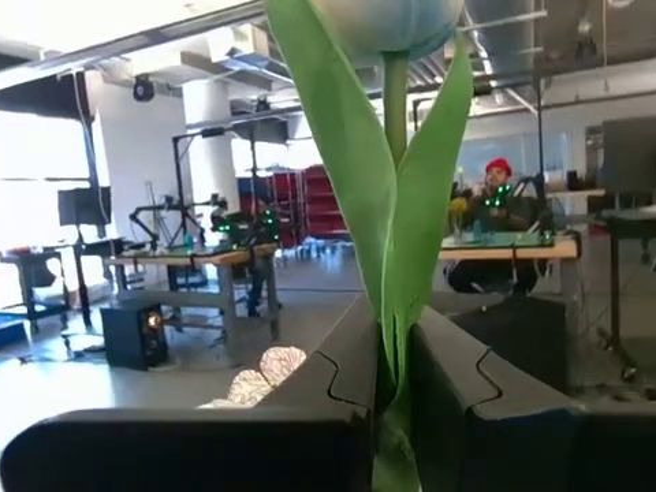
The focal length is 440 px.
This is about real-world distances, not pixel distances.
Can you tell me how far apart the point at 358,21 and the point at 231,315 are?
10.541 feet

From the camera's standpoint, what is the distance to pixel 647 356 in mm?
2492

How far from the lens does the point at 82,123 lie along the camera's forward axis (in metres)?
5.05

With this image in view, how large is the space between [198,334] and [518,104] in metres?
3.87

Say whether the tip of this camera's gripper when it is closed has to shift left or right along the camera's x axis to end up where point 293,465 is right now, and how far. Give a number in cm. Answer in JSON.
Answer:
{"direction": "left", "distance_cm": 2.0}

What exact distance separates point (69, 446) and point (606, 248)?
3326 mm

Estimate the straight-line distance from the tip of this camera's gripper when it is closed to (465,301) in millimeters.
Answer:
2507

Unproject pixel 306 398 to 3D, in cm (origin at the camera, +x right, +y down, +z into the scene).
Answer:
(-0.3, 2.1, 6.1)

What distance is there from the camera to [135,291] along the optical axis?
369.0cm

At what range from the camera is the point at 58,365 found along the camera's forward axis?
3604mm

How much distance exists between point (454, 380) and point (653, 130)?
3.04 m

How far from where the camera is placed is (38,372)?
3519mm

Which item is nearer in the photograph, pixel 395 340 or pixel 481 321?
pixel 395 340

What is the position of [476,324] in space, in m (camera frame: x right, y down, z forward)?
(0.699, 0.369, 2.051)

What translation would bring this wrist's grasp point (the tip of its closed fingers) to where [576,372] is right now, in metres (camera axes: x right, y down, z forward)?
(1.472, 0.741, 2.462)

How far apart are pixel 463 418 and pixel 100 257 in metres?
4.18

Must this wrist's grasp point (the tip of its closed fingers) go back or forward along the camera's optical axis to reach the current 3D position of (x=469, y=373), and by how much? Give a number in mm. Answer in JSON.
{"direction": "back", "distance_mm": 42}

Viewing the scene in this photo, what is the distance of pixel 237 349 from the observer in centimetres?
337.9

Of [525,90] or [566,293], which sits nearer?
[566,293]

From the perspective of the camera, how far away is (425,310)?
93 mm

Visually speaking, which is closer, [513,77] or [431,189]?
[431,189]

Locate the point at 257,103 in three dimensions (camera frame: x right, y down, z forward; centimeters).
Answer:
(-87.4, -179.5, 561.3)

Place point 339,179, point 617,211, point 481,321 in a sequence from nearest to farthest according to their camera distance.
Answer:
point 339,179, point 481,321, point 617,211

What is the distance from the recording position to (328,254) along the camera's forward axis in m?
5.59

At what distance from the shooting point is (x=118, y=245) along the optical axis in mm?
3908

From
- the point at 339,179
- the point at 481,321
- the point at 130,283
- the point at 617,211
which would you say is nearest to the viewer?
the point at 339,179

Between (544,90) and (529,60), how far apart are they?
352mm
